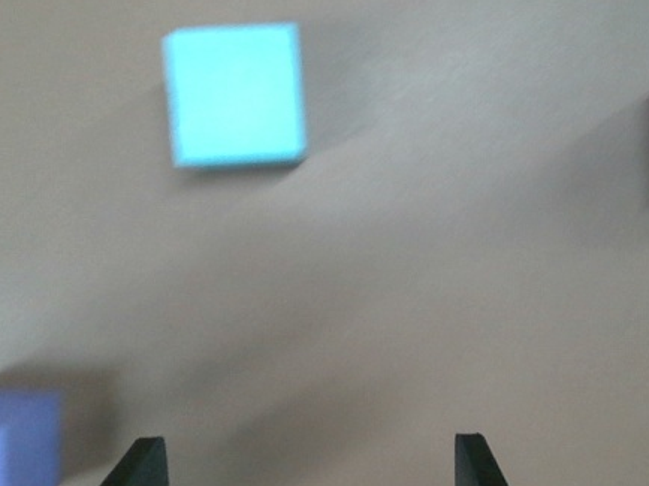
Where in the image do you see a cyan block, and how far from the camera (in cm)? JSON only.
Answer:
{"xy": [235, 94], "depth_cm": 27.9}

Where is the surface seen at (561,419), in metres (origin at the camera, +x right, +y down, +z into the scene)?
(0.145, 0.108, 0.347)

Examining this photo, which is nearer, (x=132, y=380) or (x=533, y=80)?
(x=533, y=80)

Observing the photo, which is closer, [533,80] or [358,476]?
[533,80]

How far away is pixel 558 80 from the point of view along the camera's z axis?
13.00 inches

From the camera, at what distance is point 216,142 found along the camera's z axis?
0.281 metres

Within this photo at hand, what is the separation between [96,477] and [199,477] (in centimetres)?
6.3

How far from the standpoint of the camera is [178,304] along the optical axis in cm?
34.7

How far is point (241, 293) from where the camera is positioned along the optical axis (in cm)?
34.5

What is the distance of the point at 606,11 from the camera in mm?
326

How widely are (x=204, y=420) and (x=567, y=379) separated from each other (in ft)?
0.727

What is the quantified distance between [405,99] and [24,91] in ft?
0.722

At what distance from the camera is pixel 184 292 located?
1.136 ft

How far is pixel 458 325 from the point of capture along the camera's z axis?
13.52 inches

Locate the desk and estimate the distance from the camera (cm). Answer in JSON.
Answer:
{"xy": [467, 253], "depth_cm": 34.0}

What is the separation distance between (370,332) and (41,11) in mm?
266

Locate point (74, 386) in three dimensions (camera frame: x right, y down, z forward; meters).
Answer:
(-0.150, 0.086, 0.353)

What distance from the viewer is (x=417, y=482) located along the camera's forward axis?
352mm
